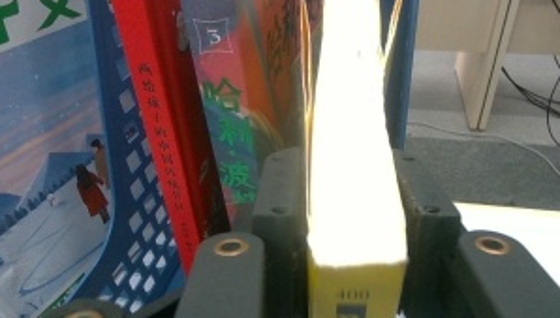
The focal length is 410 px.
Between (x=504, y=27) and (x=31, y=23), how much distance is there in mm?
1444

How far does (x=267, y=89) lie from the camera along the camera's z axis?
151mm

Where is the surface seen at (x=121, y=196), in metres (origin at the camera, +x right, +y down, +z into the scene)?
(-0.098, 0.023, 0.258)

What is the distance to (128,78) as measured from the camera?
0.253 metres

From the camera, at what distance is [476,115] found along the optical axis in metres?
1.558

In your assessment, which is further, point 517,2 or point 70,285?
point 517,2

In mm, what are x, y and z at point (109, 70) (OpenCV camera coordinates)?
(-96, -50, 235)

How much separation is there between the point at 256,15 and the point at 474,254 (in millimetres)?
99

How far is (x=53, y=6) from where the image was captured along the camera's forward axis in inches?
9.88

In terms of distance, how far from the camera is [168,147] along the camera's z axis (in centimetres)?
14.8

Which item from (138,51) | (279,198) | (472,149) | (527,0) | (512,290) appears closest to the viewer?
(512,290)

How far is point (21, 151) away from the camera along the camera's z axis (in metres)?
0.254

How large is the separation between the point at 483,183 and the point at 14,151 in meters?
1.399

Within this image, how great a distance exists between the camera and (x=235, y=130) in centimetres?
13.8

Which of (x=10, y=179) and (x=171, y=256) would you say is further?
(x=171, y=256)

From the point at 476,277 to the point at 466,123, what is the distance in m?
1.742

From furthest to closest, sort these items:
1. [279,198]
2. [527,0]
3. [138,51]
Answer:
[527,0] > [138,51] > [279,198]

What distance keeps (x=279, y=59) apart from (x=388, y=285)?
0.113 meters

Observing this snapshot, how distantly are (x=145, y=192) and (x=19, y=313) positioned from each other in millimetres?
108

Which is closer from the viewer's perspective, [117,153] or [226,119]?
[226,119]

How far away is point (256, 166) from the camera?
14.6 cm

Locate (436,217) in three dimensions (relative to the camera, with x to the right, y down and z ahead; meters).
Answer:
(0.028, 0.010, 0.072)

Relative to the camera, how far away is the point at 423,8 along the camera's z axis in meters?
1.344
